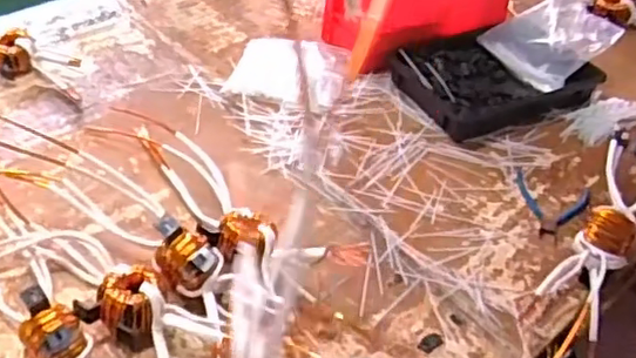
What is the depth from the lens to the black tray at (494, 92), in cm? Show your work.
Edge pixels: (386, 61), (606, 79)
Physical span across the view ≈ 44.3 cm
Span in the image = √((606 − 386)² + (79 − 61)²) = 221 px
Focal length ≈ 670 px
Distance = focal length × physical span ÷ span in the image = 670 × 44.3 ÷ 221 = 134.3 cm
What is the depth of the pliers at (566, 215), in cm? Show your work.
Edge pixels: (518, 191), (592, 191)
Physical span across the view ≈ 12.1 cm
Span in the image = 592 − 518 = 74 px
Distance = focal length × physical span ÷ span in the image = 670 × 12.1 ÷ 74 = 109.6 cm
